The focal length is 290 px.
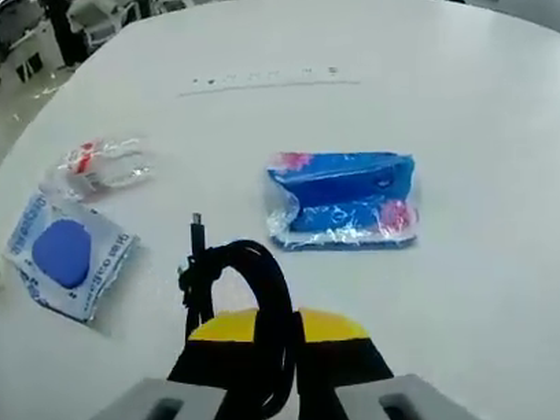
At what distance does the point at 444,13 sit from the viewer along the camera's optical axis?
60.1 cm

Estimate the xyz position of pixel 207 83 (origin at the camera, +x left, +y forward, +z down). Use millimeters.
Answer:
(121, 440, -210)

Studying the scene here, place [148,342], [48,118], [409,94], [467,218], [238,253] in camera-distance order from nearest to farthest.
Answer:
[238,253] < [148,342] < [467,218] < [409,94] < [48,118]

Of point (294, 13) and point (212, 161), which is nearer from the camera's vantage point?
point (212, 161)

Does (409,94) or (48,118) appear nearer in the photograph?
(409,94)

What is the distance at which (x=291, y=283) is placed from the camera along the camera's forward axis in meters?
0.238

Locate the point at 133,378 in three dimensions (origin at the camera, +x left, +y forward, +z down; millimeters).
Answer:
(124, 197, 148)

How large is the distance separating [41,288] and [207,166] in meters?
0.254

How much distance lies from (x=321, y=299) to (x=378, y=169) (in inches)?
4.73

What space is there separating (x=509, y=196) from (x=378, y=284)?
194 millimetres

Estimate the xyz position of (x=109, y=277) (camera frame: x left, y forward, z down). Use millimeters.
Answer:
(159, 233, 67)

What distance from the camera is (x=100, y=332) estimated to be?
8.70 inches

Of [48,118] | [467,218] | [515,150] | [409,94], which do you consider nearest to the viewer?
[467,218]

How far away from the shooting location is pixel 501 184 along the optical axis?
0.263 metres

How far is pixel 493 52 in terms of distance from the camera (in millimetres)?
448

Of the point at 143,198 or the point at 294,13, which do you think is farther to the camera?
the point at 294,13

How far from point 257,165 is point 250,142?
41mm

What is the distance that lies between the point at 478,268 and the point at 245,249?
21.8 cm

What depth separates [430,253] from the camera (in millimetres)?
235

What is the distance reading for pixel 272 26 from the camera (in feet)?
1.859

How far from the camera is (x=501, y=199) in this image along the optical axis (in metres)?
0.252

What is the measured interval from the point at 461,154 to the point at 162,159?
1.217ft

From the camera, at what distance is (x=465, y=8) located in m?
0.648
